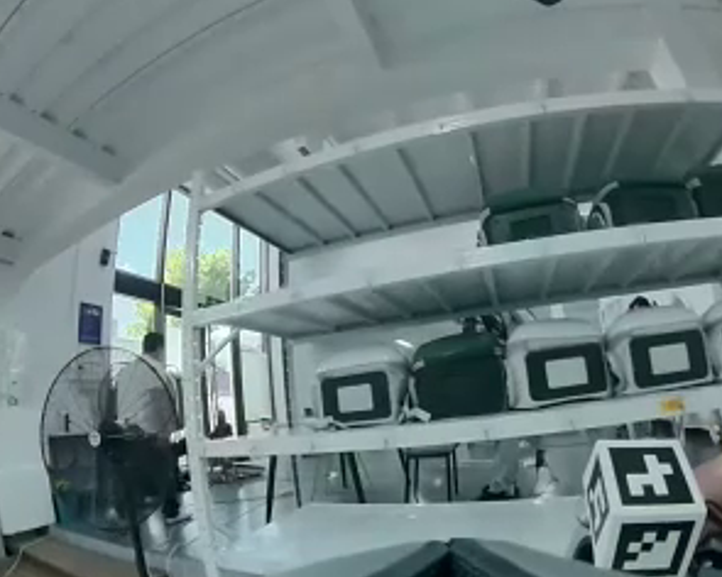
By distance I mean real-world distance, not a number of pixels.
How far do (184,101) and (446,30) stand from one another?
1.513 metres

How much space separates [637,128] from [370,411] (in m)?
1.255

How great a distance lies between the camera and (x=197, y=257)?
1.314 metres

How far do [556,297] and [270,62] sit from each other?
190.0cm

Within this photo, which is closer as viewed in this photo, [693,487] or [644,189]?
[693,487]

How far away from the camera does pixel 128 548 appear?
85.26 inches

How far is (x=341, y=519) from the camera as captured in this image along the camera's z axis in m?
1.274

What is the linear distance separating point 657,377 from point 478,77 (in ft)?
5.347

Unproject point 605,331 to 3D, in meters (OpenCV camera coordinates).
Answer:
(0.702, 0.103, 0.908)

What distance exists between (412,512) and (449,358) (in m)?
0.709

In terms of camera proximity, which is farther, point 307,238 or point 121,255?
point 121,255

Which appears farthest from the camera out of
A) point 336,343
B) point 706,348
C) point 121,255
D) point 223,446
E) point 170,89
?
point 121,255

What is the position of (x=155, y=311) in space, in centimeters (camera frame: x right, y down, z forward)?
(-297.5, 25.0, 523.0)

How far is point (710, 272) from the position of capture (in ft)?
3.398

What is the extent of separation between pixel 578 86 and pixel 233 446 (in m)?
2.516

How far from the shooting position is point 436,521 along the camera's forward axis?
3.614 feet

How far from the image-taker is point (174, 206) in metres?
5.841

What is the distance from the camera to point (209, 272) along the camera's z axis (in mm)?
6188

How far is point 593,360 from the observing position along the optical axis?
2.883 feet

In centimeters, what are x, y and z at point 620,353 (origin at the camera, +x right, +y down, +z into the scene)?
(70.0, 15.6, 82.9)

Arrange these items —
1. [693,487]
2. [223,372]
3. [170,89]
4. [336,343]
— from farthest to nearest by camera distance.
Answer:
1. [223,372]
2. [170,89]
3. [336,343]
4. [693,487]

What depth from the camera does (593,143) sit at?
3.536 feet

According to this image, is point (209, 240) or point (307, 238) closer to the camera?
point (307, 238)
